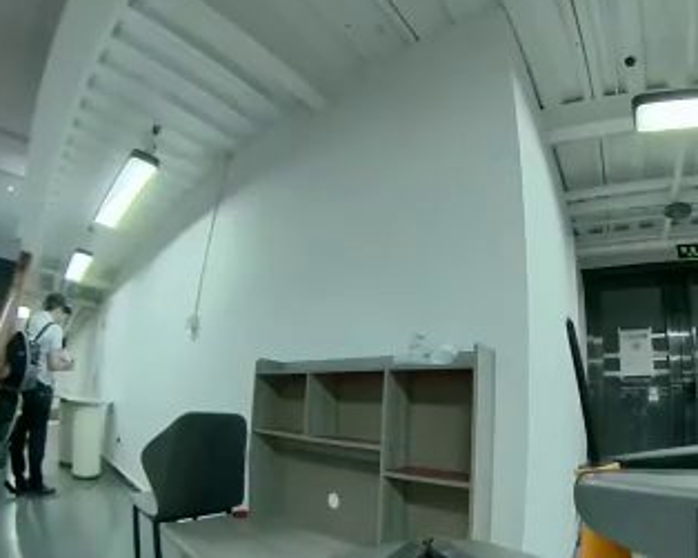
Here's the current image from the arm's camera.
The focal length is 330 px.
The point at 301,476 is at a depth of 1076 millimetres.
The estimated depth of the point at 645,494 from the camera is 66 millimetres.
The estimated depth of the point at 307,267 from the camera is 1411 millimetres.
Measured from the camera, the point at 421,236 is 1069 millimetres away.
